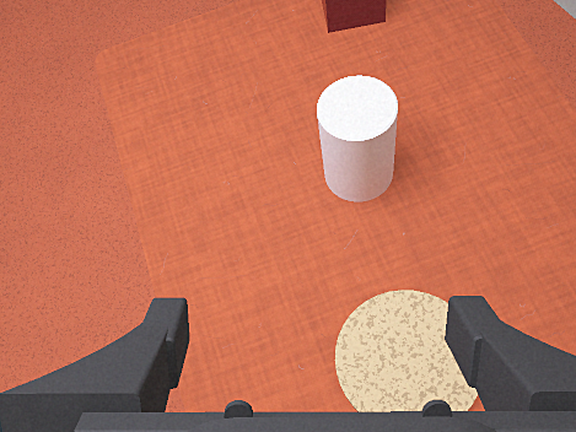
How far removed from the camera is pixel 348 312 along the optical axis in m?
0.405

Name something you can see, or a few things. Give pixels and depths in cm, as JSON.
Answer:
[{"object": "cylinder", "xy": [358, 136], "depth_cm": 37.2}, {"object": "coaster", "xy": [399, 355], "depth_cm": 38.4}]

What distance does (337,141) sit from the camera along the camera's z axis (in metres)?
0.380

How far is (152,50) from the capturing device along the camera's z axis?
53.6 cm

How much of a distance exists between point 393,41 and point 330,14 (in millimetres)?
57

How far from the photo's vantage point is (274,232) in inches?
17.30

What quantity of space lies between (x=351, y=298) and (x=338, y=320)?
0.018 metres

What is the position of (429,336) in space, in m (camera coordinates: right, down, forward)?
(0.091, 0.078, 0.388)

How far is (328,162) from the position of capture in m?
0.414

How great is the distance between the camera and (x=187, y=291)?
426 millimetres

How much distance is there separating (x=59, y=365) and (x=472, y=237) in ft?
0.984

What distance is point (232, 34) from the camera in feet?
1.748

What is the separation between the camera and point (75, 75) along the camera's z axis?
0.535 meters

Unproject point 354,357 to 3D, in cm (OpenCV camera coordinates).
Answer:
(4.3, 9.1, 38.7)
